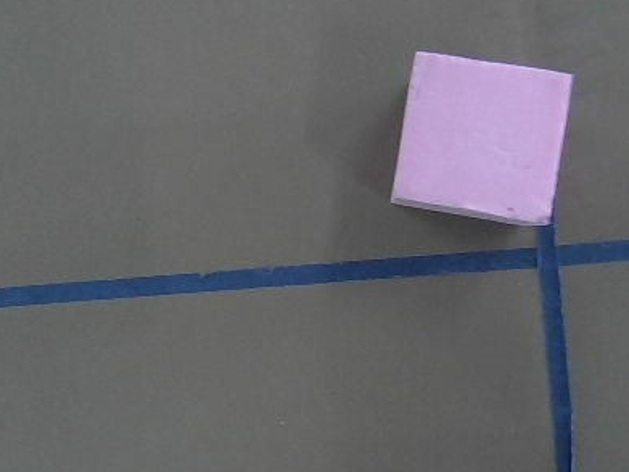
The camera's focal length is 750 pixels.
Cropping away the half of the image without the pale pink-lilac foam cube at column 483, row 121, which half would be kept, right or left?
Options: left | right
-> right
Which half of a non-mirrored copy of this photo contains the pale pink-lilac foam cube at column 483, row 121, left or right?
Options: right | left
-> right
